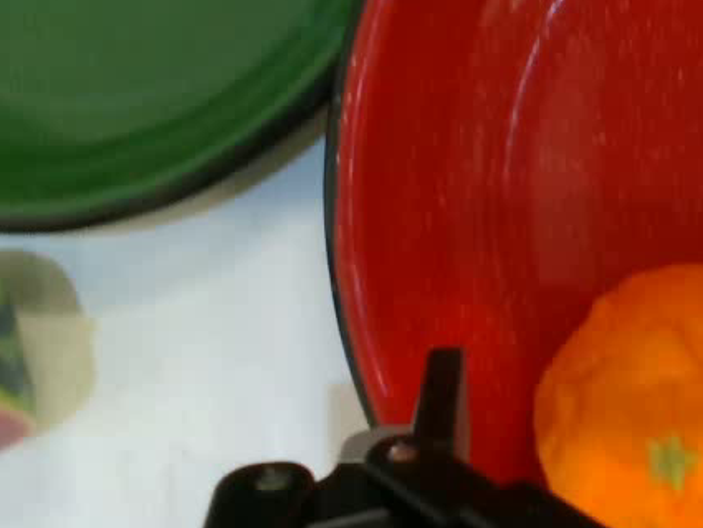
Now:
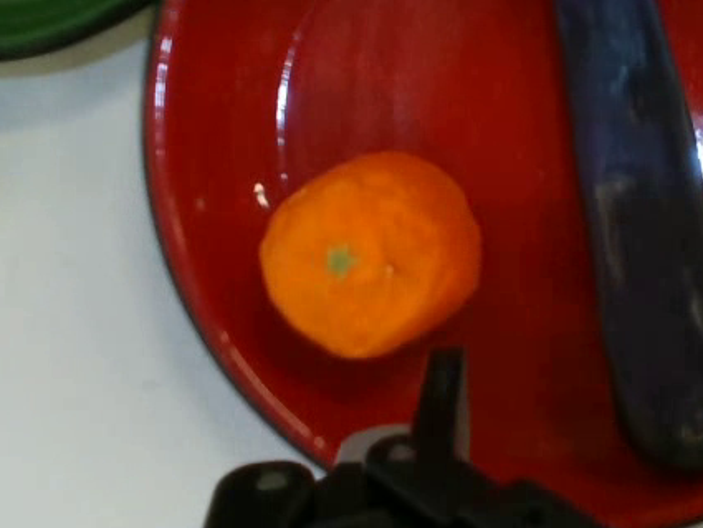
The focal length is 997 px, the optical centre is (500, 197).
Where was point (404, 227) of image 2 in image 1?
out of view
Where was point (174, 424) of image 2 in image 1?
out of view
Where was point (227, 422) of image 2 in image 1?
out of view
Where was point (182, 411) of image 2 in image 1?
out of view
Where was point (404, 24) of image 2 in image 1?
[662, 79]
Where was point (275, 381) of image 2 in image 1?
out of view
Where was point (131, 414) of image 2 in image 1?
out of view
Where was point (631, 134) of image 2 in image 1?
out of view
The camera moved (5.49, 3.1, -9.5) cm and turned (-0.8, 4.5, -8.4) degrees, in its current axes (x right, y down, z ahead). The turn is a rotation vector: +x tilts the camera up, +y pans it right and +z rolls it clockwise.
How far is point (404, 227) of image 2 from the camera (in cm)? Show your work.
In image 1: out of view, so can't triangulate
Depth by eye ≈ 27.9 cm
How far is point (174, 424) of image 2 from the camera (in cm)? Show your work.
In image 1: out of view, so can't triangulate
Depth by eye ≈ 34.2 cm
